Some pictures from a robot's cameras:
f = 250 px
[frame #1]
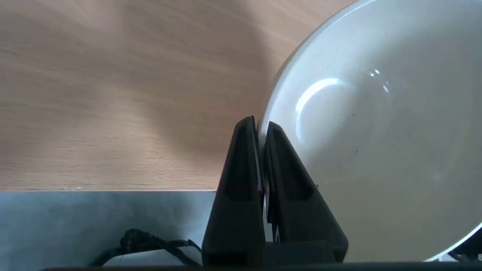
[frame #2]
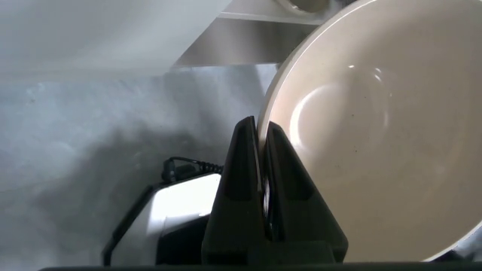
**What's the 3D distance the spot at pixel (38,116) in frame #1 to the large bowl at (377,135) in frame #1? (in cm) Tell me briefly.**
Somewhere around 19cm.

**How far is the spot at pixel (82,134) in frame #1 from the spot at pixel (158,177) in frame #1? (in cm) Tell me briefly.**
Estimated: 4cm.

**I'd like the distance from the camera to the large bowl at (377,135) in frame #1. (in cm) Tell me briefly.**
Approximately 16cm.

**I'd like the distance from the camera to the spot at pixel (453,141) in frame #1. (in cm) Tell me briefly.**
Close to 15cm.

